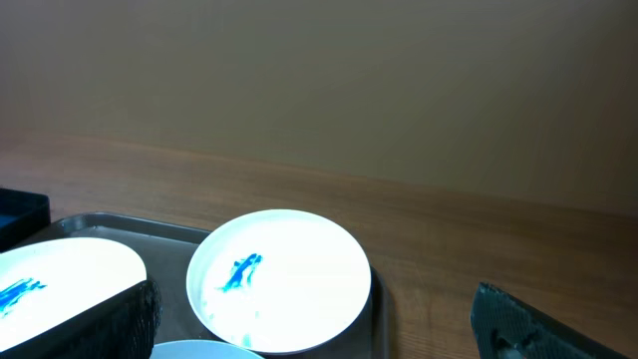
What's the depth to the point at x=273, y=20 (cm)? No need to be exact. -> It's 54 cm away.
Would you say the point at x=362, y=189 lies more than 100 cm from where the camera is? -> Nope.
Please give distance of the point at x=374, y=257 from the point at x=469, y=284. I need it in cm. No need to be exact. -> That's roughly 11 cm.
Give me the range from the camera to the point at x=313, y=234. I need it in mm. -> Maybe 389 mm.
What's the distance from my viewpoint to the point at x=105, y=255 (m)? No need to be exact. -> It's roughly 0.35 m from the lens.
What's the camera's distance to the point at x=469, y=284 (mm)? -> Approximately 379 mm.
